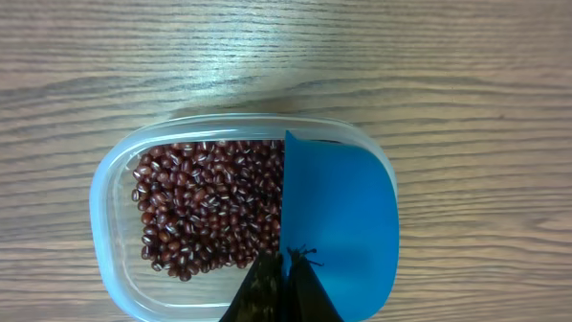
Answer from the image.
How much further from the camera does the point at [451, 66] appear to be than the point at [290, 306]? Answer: approx. 0.155 meters
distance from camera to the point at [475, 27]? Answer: approx. 0.223 meters
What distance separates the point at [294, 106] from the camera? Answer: approx. 0.225 meters
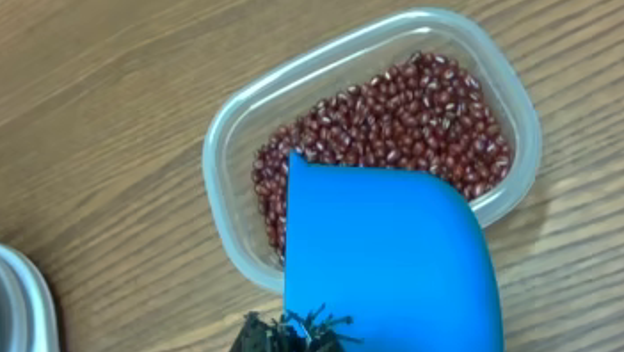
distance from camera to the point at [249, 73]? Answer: approx. 0.399 meters
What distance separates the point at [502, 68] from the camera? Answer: approx. 0.268 meters
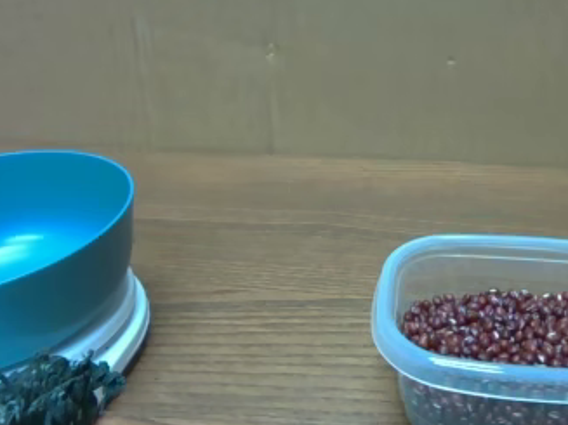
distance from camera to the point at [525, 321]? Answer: approx. 0.308 meters
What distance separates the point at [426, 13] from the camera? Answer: approx. 0.541 meters
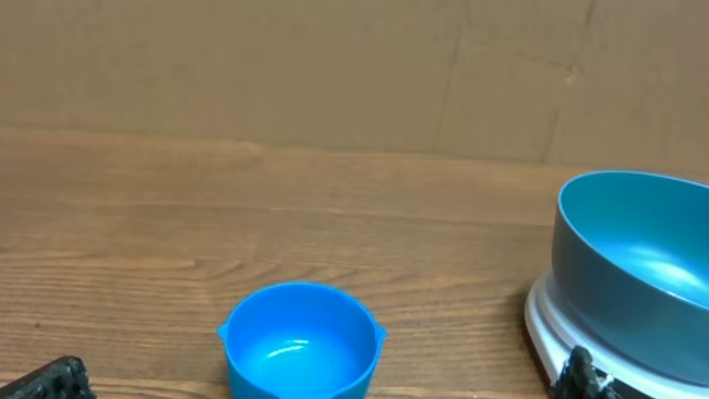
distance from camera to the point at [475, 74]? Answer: approx. 0.595 meters
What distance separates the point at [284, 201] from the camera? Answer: approx. 0.491 meters
